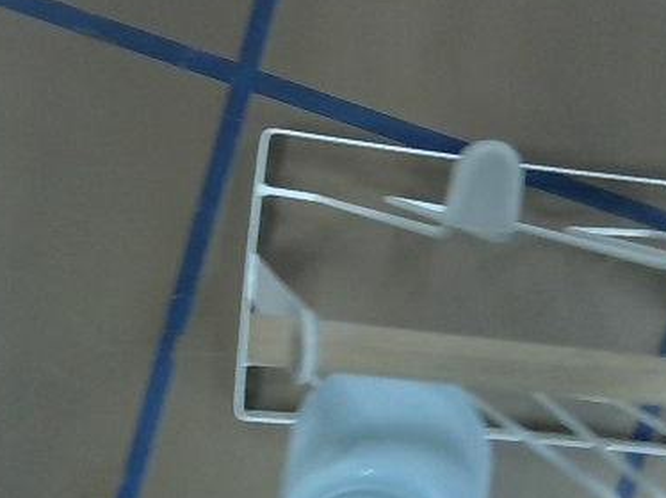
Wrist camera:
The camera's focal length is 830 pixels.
lens-to-pixel column 601, row 246 distance - 40.6 cm
distance camera to pixel column 652, row 457 - 41.9 cm
pixel column 123, row 219 z distance from camera - 37.0 cm
pixel column 75, row 79 observed depth - 36.3 cm
lens-to-pixel column 182, row 317 distance - 37.7 cm
pixel column 180, row 319 depth (from camera) - 37.7 cm
depth at pixel column 56, row 297 - 36.8 cm
